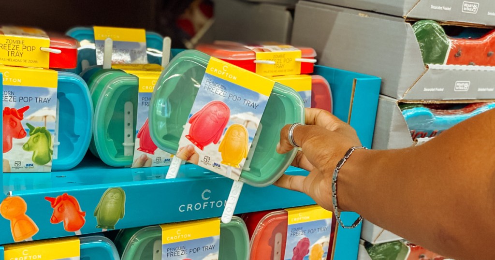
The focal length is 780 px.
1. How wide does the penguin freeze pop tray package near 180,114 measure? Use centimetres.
18.4 cm
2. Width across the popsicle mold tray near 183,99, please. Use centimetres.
18.4 cm
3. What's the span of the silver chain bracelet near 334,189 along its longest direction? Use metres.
0.081 m
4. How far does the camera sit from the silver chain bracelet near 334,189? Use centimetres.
82.8 cm
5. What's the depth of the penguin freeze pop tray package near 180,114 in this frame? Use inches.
36.8 in
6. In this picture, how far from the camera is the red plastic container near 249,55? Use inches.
40.2 in
